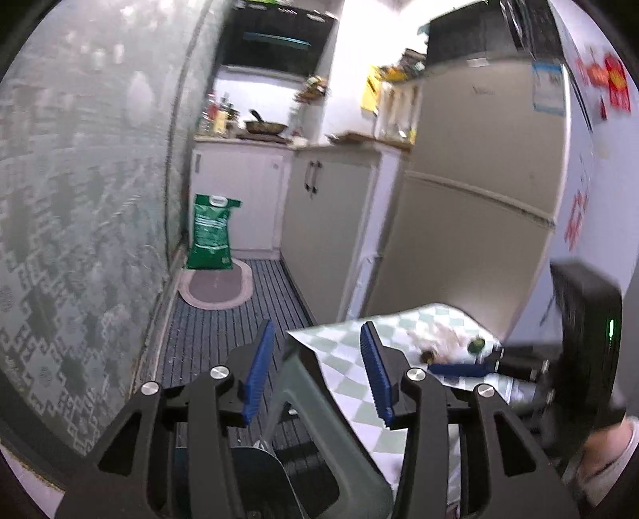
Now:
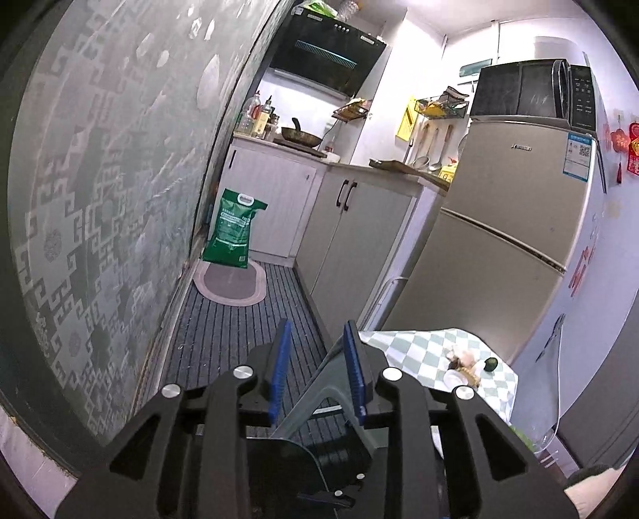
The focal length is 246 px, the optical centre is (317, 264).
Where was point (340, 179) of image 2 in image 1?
[306, 161]
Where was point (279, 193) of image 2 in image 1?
[251, 187]
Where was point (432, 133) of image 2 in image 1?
[398, 99]
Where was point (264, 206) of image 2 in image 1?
[238, 203]
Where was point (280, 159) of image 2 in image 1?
[246, 153]
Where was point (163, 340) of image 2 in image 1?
[150, 356]
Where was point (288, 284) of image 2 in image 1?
[275, 277]
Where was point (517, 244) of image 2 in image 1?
[493, 199]
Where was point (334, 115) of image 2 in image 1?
[295, 99]
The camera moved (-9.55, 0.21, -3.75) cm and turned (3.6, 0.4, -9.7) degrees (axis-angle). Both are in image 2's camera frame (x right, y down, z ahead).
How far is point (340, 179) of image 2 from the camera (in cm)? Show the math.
Match in image 1: (306, 161)
Lens distortion: too large to triangulate
Depth ≈ 117.8 cm
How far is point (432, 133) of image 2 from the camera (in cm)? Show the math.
Match in image 1: (398, 99)
Lens distortion: too large to triangulate
Depth ≈ 127.5 cm
